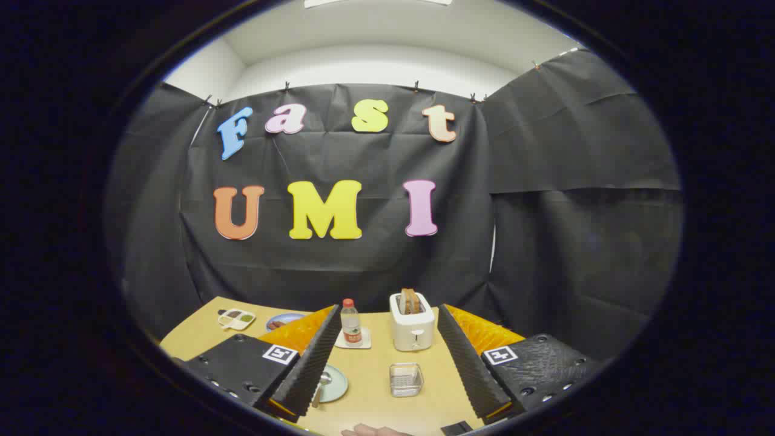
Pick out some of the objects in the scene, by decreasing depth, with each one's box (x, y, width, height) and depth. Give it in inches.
- colourful foam letter: [422, 105, 34, 37], 38.5 in
- colourful foam letter: [403, 180, 35, 57], 38.1 in
- colourful foam letter: [352, 99, 36, 33], 36.6 in
- colourful foam letter: [288, 180, 74, 59], 35.7 in
- colourful foam letter: [265, 104, 41, 30], 32.5 in
- bread slice: [399, 288, 22, 26], 23.1 in
- clear plastic bottle: [341, 299, 22, 47], 20.0 in
- white toaster: [389, 292, 46, 59], 18.9 in

